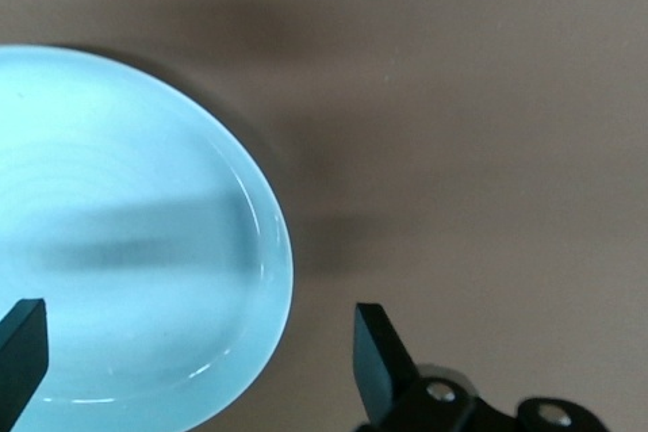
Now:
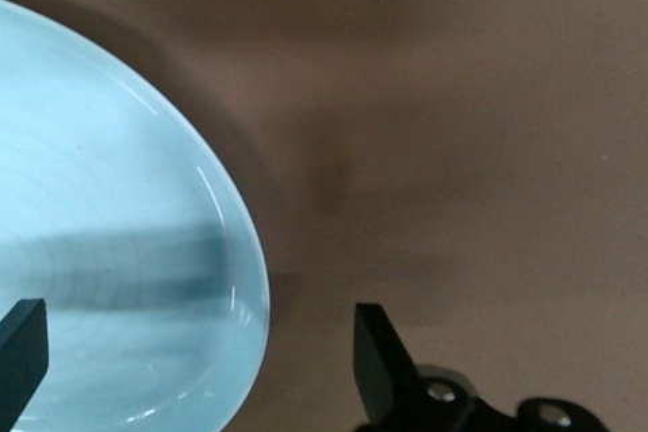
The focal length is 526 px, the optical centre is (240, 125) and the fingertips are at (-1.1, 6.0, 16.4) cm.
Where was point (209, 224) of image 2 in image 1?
[236, 195]
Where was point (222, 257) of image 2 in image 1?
[250, 223]
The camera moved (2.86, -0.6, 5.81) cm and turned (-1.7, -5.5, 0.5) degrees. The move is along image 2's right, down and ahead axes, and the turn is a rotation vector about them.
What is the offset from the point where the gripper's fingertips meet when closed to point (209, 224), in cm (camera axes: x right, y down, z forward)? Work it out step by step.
Same point in image 1: (236, 195)
Lens distortion: small
Without the rotation = (236, 195) rotated by (1.7, 5.5, -0.5) degrees = (287, 179)
Parallax in x = 287 - 209 = 78 px
Pixels from centre = 287 - 240 = 47 px
Depth = (focal length * move right - pixels from centre * move ahead) / parallax = (526 * 2.86 - 47 * 5.81) / 78 = (1504.36 - 273.07) / 78 = 1231.29 / 78 = 15.8 cm
Right of the camera = (x - centre x) * depth / focal length = (209 - 240) * 15.8 / 526 = -0.9 cm
Down from the camera = (y - centre y) * depth / focal length = (224 - 125) * 15.8 / 526 = 3.0 cm
From the fingertips = (right, down, depth) - fingertips = (-0.9, 3.0, 15.8) - (-1.1, 6.0, 16.4) = (0.2, -3.0, -0.6) cm
Is that point where the fingertips would close? no
